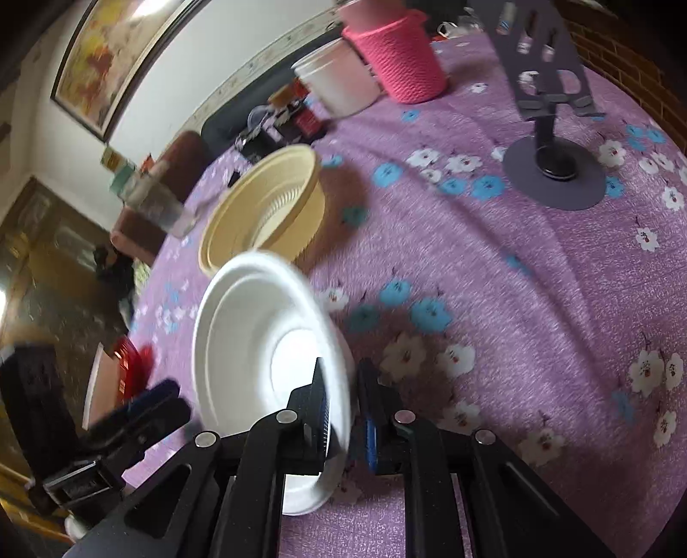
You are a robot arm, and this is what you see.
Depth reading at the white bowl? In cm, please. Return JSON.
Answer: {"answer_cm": 16}
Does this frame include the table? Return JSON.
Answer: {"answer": true}
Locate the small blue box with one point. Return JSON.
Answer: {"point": null}
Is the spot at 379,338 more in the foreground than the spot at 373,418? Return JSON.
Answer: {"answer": false}
